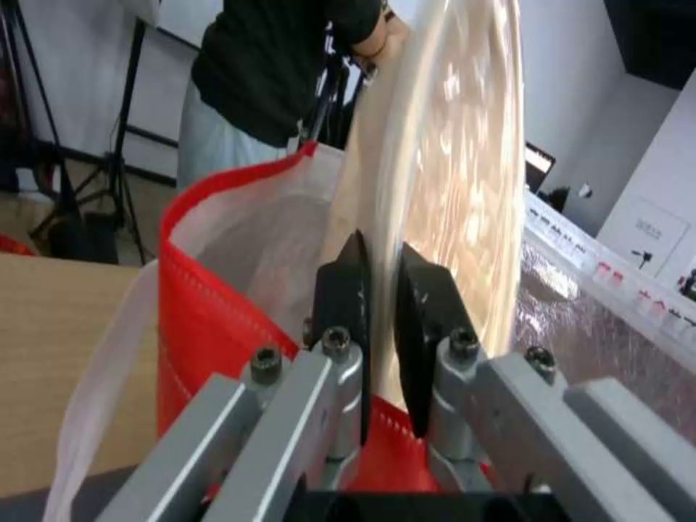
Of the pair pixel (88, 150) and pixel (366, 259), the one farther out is pixel (88, 150).
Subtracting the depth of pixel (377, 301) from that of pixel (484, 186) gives 6.0 cm.
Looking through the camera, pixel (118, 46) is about 216.6 cm away.
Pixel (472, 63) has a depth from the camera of 17.7 cm.
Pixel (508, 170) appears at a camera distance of 19.0 cm.
